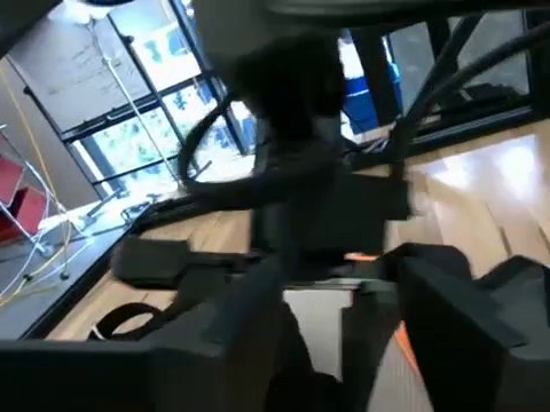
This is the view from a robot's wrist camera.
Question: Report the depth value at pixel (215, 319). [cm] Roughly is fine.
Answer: approx. 7 centimeters

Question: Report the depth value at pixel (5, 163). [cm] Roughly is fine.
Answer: approx. 338 centimeters

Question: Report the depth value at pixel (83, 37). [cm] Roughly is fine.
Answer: approx. 318 centimeters

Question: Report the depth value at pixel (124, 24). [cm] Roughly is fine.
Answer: approx. 314 centimeters

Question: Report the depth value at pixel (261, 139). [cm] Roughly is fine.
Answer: approx. 22 centimeters

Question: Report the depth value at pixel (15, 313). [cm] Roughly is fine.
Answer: approx. 261 centimeters

